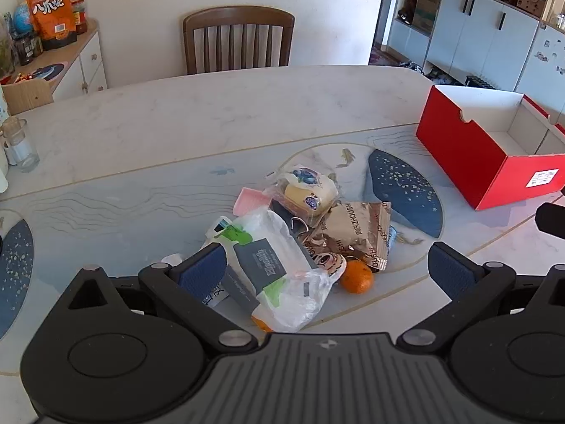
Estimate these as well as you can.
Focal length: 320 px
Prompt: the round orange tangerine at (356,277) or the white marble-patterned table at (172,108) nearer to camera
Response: the round orange tangerine

